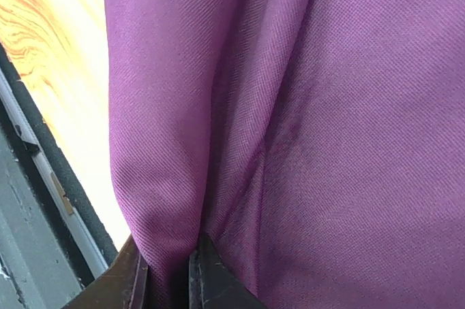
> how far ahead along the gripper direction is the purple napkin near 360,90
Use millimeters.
The axial distance from the jaws to the purple napkin near 360,90 is 8 mm.
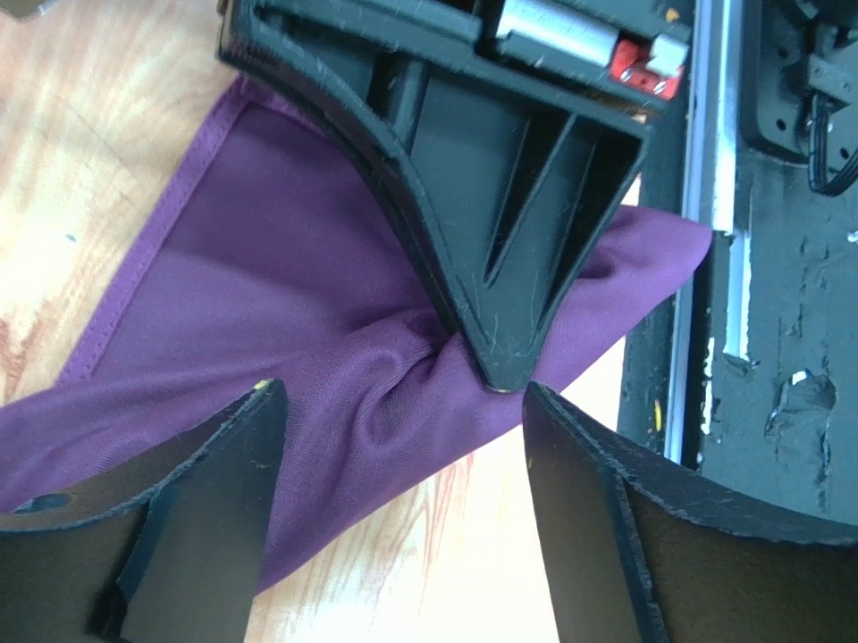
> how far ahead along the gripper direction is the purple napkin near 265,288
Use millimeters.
The axial distance from the jaws to the purple napkin near 265,288 is 49 mm.
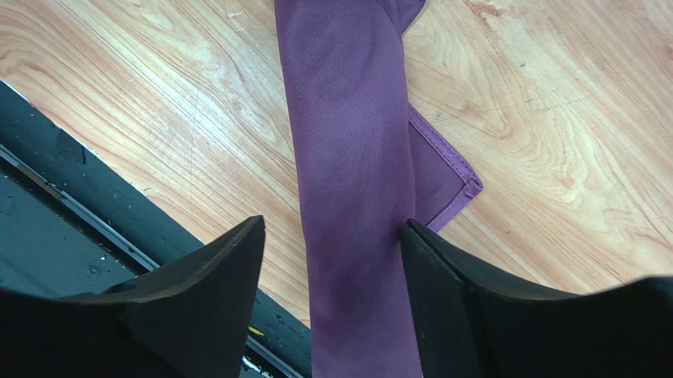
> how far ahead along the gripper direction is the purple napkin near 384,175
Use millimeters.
The axial distance from the jaws to the purple napkin near 384,175 is 26 mm.
